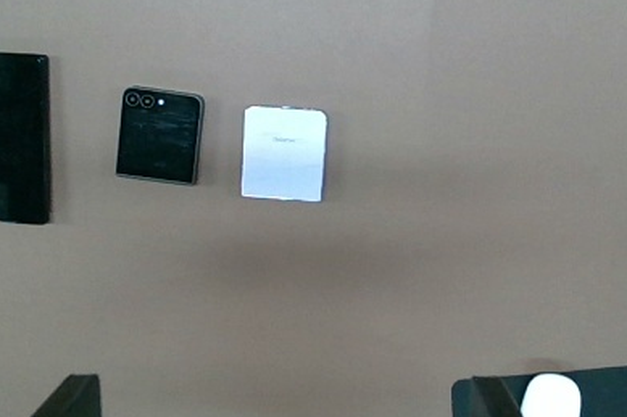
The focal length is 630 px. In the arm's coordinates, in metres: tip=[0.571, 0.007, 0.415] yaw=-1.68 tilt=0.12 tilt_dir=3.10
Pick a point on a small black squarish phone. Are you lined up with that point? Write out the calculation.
Small black squarish phone: pixel (161, 123)
Where the gripper would land: (310, 128)
Offset right in the image ≈ -0.135 m
Offset up in the image ≈ 0.009 m
Image right, in the arm's axes = (cos(yaw), sin(yaw)) = (cos(-1.68), sin(-1.68)) = (-0.109, -0.994)
Image up, in the arm's axes = (-sin(yaw), cos(yaw)) = (0.994, -0.109)
Move = offset right * image right + offset up * image up = -0.135 * (-0.109, -0.994) + 0.009 * (0.994, -0.109) = (0.024, 0.133) m
Goal = tip + move = (0.571, 0.007) + (0.024, 0.133) = (0.595, 0.140) m
Distance to move = sqrt(0.024^2 + 0.133^2) = 0.135 m
Lined up (within 0.02 m)? 0.135 >= 0.02, so no
